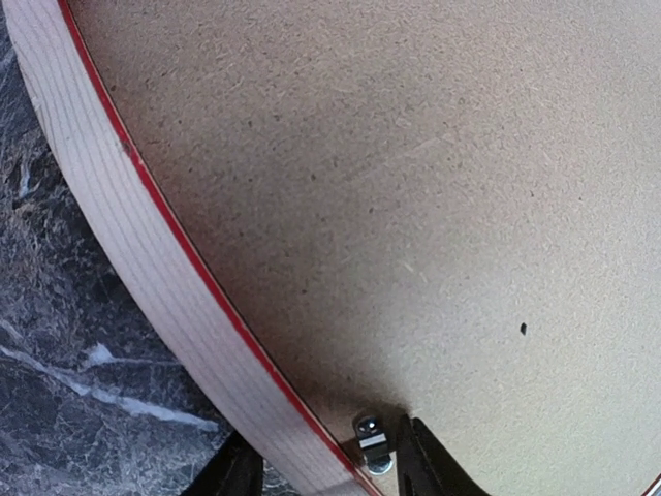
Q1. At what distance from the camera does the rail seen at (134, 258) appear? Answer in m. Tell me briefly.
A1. Around 0.066 meters.

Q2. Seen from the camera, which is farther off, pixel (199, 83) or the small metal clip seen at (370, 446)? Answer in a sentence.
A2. I'd go with the small metal clip seen at (370, 446).

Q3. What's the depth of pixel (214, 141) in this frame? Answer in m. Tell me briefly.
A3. Roughly 0.075 meters from the viewpoint.

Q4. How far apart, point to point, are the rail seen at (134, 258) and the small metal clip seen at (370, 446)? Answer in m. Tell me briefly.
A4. Best guess: 0.082 meters.

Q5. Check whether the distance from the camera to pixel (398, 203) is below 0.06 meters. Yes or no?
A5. no

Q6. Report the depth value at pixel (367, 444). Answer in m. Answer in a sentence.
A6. That's 0.093 meters.

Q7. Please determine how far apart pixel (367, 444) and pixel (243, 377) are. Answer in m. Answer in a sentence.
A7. It's about 0.047 meters.

